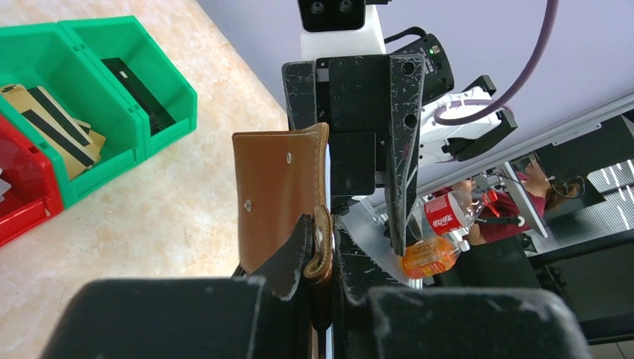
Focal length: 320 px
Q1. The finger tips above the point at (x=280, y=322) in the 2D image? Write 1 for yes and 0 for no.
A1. 1

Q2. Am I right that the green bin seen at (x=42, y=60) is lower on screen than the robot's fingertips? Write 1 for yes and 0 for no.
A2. 0

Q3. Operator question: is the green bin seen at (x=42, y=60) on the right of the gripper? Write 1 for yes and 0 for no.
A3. 0

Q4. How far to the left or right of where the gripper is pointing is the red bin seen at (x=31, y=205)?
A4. left: 284 mm

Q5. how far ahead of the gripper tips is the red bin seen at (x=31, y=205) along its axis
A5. approx. 100 mm

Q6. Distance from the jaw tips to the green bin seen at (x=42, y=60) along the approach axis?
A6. approx. 281 mm

